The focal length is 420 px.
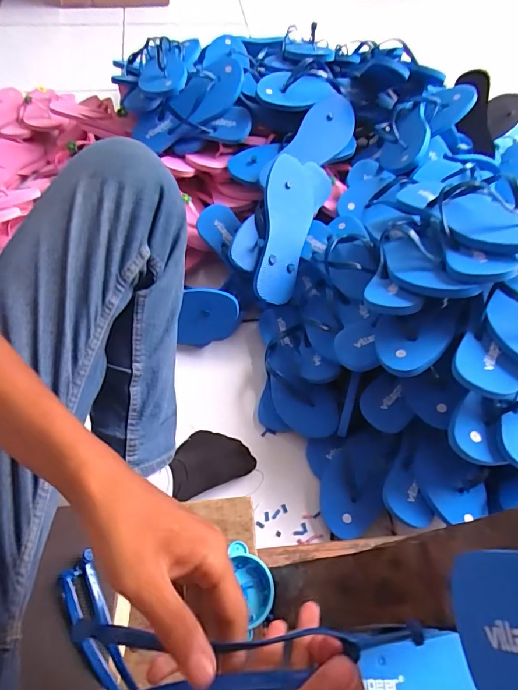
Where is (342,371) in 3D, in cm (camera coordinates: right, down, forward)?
(12.2, 3.7, 61.0)

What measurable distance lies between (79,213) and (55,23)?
1289 mm

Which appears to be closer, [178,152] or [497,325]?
[497,325]

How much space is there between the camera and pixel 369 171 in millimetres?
751

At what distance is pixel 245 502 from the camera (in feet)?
1.70

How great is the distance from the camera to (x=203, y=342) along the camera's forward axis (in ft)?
2.34

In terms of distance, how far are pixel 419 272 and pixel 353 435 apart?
255mm

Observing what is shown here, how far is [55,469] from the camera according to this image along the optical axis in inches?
10.73

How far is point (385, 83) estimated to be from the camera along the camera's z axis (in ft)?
2.49

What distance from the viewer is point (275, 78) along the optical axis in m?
0.77

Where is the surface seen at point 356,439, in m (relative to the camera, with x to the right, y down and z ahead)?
(0.144, 0.139, 0.624)

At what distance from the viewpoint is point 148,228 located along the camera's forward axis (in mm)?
390

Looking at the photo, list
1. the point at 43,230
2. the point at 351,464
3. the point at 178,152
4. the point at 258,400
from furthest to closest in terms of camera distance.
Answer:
1. the point at 178,152
2. the point at 258,400
3. the point at 351,464
4. the point at 43,230

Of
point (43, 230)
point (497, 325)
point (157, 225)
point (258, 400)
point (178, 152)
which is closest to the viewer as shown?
point (43, 230)

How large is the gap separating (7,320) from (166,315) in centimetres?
15.5

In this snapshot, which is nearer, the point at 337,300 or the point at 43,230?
the point at 43,230

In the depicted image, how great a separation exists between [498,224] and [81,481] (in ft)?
1.67

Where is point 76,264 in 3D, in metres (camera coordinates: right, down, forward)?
(-0.158, -0.070, 0.365)

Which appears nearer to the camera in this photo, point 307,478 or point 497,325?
point 497,325

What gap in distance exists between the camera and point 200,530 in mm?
264

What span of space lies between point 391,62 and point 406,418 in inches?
24.64

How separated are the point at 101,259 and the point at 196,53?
68.7cm

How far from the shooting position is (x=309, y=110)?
752 millimetres
